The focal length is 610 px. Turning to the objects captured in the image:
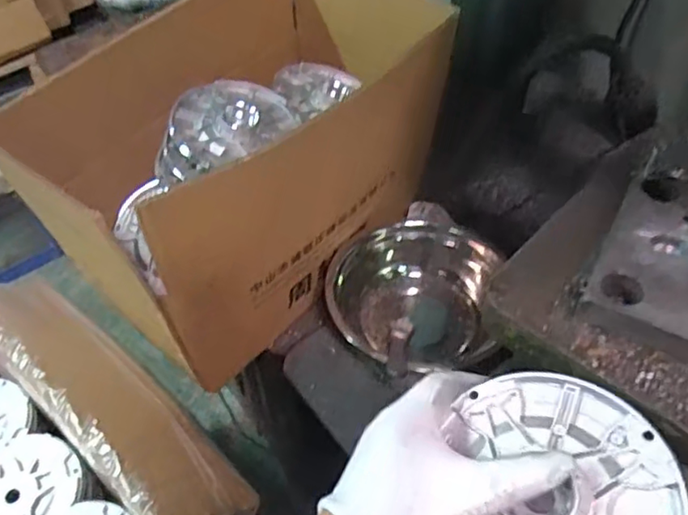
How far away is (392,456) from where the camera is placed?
0.331 metres

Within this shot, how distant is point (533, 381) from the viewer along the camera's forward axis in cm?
37.0

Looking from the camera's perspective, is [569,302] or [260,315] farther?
[260,315]

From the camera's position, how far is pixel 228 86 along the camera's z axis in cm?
66.6

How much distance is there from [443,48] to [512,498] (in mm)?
525

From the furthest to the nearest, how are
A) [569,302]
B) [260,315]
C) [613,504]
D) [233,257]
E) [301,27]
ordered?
[301,27] → [260,315] → [233,257] → [569,302] → [613,504]

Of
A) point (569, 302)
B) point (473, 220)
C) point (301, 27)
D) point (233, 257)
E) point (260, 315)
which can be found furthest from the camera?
point (473, 220)

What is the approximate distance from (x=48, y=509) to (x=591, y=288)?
562 mm

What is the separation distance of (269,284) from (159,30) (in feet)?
1.101

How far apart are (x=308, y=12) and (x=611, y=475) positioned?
71.8cm

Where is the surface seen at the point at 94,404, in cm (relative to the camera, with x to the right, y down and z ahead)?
(-25.5, 15.1, 60.6)

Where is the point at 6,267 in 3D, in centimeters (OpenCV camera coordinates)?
(-97.9, 2.8, 170.6)

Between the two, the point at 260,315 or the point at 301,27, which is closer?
the point at 260,315

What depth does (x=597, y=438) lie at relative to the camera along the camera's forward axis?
344mm

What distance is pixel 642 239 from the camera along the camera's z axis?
1.432ft

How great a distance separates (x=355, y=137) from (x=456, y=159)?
32.2 cm

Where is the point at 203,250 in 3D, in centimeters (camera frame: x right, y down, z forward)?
(-13.7, -0.7, 58.4)

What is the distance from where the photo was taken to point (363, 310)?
0.794m

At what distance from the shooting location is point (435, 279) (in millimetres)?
785

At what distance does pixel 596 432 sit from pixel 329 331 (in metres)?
0.457

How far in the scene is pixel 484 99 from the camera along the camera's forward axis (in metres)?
0.876

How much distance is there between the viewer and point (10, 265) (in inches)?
67.22

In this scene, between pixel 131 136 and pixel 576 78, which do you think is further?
pixel 576 78
